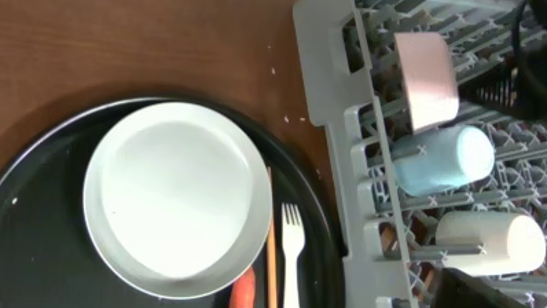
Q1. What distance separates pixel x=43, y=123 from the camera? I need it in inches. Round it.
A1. 15 inches

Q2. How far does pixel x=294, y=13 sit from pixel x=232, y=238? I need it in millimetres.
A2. 286 millimetres

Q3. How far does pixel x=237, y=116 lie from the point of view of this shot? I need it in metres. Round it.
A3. 0.47 metres

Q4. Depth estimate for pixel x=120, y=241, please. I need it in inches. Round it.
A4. 16 inches

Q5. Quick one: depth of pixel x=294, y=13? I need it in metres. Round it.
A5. 0.55 metres

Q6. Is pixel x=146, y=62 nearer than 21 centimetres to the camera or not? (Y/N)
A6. N

